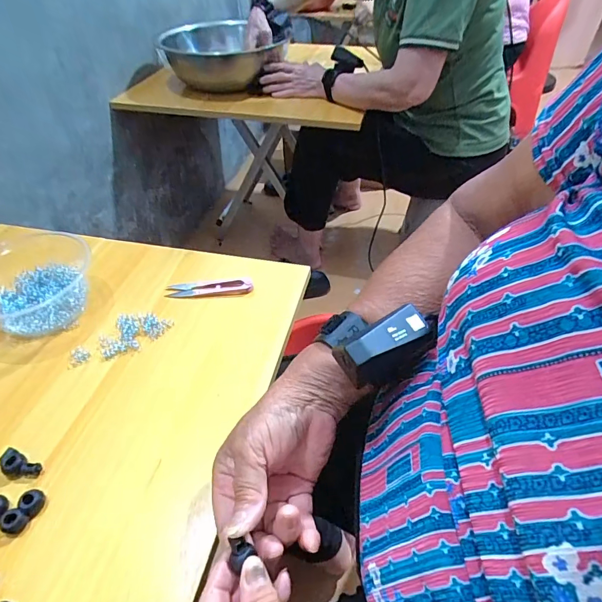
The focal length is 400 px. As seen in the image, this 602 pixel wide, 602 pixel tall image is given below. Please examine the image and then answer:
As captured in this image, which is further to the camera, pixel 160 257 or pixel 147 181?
pixel 147 181

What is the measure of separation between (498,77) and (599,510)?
94.5 centimetres

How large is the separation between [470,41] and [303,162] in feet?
1.968

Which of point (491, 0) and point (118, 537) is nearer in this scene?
point (118, 537)

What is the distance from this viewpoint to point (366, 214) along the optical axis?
1.495 meters

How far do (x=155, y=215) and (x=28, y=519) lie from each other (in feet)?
3.187

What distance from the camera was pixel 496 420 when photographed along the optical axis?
0.175 m

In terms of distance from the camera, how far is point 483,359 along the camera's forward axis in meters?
0.192

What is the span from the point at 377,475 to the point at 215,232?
3.744 feet

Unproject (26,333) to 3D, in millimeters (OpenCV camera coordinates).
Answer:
(-296, 35, 435)

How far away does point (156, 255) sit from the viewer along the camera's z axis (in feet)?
1.763

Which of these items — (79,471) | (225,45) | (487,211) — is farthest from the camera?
(225,45)

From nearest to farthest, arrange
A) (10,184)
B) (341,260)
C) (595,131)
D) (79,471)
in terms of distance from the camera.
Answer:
1. (595,131)
2. (79,471)
3. (10,184)
4. (341,260)

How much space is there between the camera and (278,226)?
1.363 metres

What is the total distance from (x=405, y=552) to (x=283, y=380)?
13.7 cm

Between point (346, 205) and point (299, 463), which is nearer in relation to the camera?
point (299, 463)

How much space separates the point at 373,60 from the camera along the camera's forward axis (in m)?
1.123

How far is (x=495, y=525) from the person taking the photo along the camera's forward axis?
0.178 metres

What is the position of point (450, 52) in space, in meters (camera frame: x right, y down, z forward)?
(0.290, -0.483, 0.785)

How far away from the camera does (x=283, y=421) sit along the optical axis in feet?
0.950

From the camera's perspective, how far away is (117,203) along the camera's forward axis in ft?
3.312

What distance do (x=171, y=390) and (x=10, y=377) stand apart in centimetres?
16.3

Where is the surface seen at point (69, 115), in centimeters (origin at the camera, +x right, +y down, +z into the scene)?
(-47.6, -38.2, 83.0)
